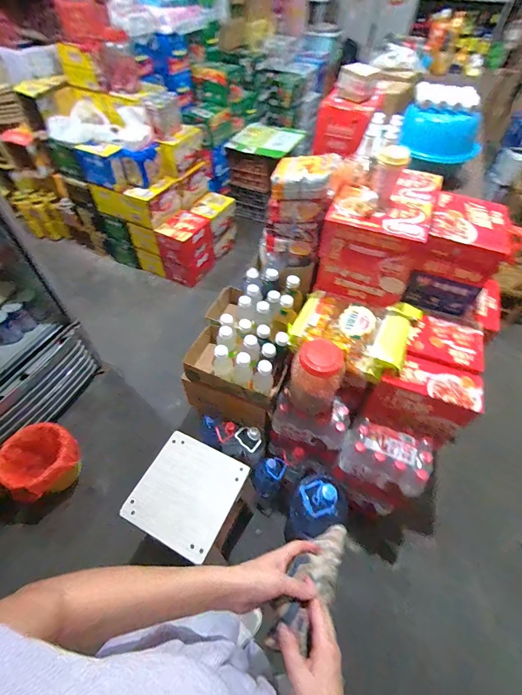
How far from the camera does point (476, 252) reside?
91.3cm

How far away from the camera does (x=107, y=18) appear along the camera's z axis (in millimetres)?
1511

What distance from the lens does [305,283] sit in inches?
46.87

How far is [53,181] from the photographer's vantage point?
1.953 metres

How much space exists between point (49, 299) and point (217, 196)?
1238mm

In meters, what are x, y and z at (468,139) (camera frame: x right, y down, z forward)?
(0.748, -0.751, 1.164)

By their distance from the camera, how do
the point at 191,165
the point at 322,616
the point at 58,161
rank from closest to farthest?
the point at 322,616 < the point at 58,161 < the point at 191,165

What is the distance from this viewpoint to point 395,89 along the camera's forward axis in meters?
1.514

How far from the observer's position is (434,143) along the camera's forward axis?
1199 millimetres

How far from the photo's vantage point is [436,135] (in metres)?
1.184

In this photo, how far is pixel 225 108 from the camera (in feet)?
6.710

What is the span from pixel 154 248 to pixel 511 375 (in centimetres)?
231.6

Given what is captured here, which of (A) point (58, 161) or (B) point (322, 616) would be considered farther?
(A) point (58, 161)

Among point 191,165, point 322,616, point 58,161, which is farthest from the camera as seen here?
point 191,165

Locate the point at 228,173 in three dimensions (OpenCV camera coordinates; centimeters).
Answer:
(-23.7, -125.2, 233.1)

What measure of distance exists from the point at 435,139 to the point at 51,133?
1705 mm

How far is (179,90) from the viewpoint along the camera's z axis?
1927mm

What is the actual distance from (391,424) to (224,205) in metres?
1.729

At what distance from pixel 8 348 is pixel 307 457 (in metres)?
1.242

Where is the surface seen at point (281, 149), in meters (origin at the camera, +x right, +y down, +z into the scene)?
(0.139, -1.327, 2.167)

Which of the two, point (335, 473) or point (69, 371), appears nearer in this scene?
point (335, 473)

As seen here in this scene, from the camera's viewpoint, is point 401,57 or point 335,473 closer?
point 335,473

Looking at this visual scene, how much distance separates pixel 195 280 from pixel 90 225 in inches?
30.09
